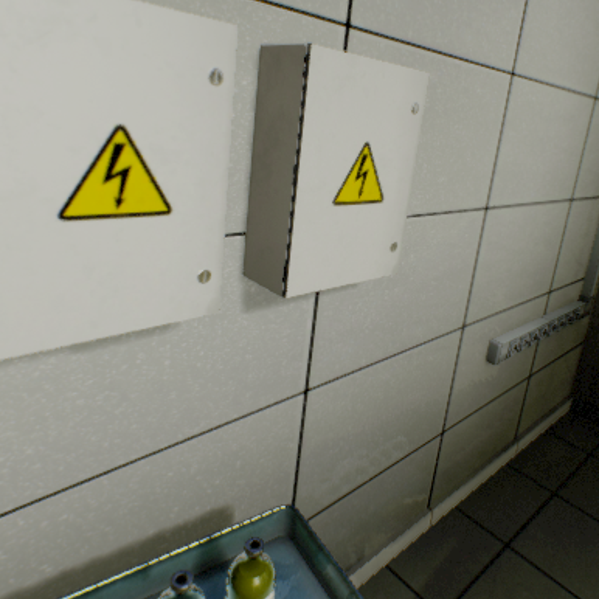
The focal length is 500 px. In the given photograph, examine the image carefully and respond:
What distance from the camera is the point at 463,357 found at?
2.04 metres

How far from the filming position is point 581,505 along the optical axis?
2.49 metres

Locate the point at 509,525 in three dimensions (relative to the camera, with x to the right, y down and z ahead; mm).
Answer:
(987, 1033, 2350)

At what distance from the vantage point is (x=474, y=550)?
87.4 inches

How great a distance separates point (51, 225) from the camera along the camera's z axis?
728mm

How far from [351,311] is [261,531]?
605mm

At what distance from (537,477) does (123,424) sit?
7.70 feet

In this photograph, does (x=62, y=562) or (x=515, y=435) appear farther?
(x=515, y=435)

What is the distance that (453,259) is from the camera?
5.72 feet

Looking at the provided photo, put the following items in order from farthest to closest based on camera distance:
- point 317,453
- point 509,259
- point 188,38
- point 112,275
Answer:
point 509,259 > point 317,453 > point 112,275 > point 188,38

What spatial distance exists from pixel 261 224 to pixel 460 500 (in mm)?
1987

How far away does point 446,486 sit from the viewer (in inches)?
92.6

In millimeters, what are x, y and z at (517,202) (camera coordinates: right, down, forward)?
(897, -399, 1913)

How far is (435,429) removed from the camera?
6.85ft

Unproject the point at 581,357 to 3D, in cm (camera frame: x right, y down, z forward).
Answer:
(187, 38, 316)

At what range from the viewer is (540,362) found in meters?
2.68

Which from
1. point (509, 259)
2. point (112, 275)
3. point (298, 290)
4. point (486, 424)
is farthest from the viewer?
point (486, 424)

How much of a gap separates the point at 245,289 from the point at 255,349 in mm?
173

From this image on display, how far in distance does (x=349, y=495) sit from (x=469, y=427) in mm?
791

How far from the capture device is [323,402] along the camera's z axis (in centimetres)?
154

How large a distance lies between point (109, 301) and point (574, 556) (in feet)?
7.65

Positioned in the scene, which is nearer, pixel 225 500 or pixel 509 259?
pixel 225 500

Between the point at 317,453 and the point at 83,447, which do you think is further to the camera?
the point at 317,453
